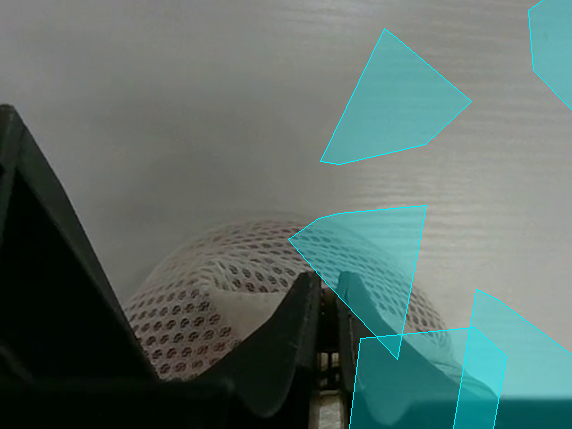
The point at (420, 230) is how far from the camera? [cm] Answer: 25.2cm.
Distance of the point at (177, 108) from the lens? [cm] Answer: 24.9cm.
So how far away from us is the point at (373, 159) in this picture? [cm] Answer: 24.8cm.
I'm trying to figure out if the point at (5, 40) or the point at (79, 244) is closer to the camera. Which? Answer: The point at (79, 244).
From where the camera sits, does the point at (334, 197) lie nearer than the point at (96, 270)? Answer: No.
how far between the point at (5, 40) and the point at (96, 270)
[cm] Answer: 16.6cm.
